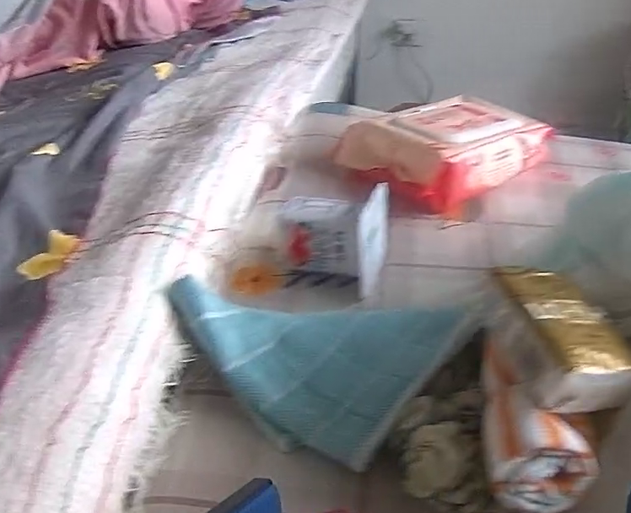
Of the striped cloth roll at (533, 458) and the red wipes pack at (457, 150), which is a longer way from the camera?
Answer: red wipes pack
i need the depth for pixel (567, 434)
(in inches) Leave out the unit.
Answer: 9.0
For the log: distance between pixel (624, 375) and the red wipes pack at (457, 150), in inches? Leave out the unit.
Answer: 11.8
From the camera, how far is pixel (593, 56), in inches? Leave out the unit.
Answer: 73.1
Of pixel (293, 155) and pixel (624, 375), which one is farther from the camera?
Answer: pixel (293, 155)
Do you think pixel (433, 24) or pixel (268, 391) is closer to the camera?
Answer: pixel (268, 391)
